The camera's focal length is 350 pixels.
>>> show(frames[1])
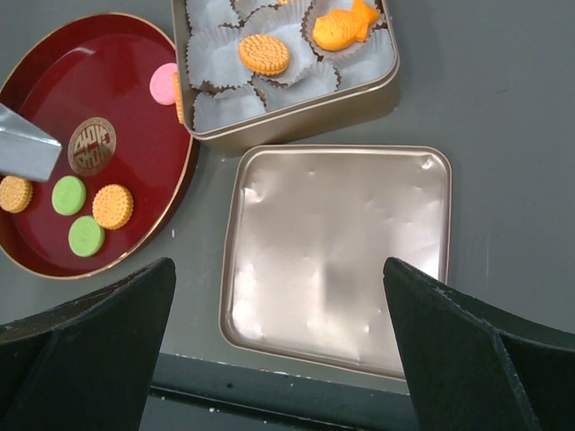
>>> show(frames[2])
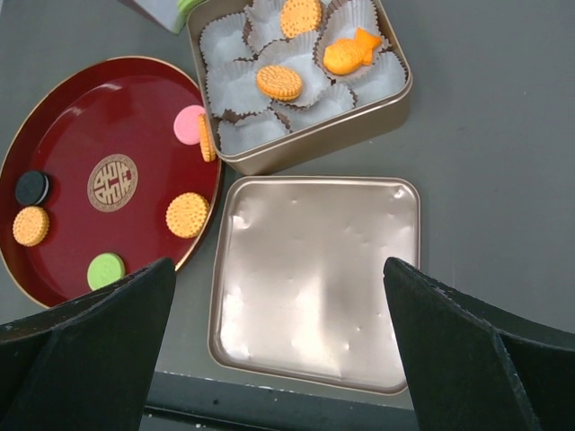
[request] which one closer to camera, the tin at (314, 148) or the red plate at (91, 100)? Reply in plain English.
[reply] Of the tin at (314, 148) and the red plate at (91, 100), the camera is closer to the tin.
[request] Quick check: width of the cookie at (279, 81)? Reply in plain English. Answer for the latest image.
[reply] To grasp the cookie at (279, 81), the gripper must open about 0.047 metres.
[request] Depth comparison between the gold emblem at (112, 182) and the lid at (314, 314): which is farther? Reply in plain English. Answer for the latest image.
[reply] Looking at the gold emblem at (112, 182) and the lid at (314, 314), the one further back is the gold emblem.
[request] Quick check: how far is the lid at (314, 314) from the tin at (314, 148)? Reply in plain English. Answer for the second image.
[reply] The 3D distance between the lid at (314, 314) and the tin at (314, 148) comes to 0.155 metres.
